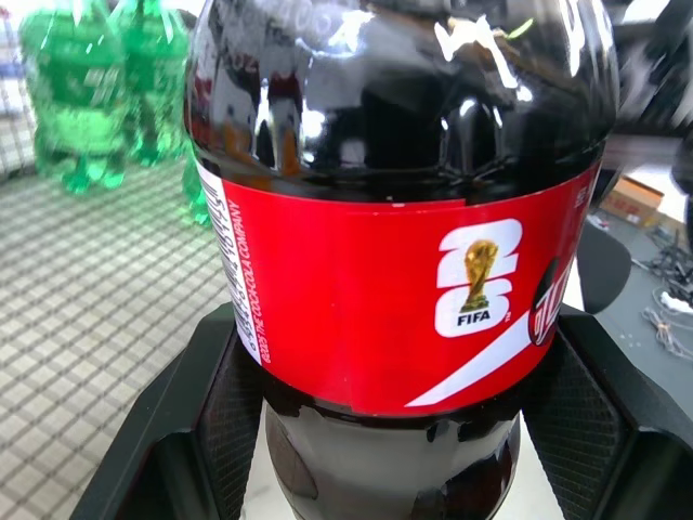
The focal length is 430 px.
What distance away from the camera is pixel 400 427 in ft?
0.203

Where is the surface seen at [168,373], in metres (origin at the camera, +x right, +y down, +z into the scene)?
(-0.027, 0.017, 0.065)

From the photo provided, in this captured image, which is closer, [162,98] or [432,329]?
[432,329]

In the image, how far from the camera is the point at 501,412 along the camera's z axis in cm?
6.7

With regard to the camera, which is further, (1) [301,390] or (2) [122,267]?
(2) [122,267]

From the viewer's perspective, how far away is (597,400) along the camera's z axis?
0.203 ft

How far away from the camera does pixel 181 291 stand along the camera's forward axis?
0.924ft

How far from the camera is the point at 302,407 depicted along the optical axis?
0.065 m

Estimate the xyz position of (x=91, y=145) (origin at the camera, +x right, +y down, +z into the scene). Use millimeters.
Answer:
(-186, -85, 311)

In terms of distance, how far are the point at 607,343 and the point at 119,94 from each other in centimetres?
32.4

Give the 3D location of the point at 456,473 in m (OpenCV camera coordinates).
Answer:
(0.018, 0.035, 0.070)

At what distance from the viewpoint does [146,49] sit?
0.919 feet

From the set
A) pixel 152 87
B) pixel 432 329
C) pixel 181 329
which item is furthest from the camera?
pixel 152 87

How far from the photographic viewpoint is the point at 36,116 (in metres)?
0.292

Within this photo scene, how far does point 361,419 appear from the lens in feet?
0.202

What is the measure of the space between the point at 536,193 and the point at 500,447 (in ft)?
0.153

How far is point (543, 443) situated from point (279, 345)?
0.053 meters

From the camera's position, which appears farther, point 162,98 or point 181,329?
point 162,98

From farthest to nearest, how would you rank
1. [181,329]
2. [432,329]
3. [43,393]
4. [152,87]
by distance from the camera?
1. [152,87]
2. [181,329]
3. [43,393]
4. [432,329]

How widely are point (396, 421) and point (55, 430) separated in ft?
0.671

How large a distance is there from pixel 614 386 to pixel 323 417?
42mm

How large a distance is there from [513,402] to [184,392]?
5.1cm

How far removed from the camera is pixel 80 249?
0.287 metres
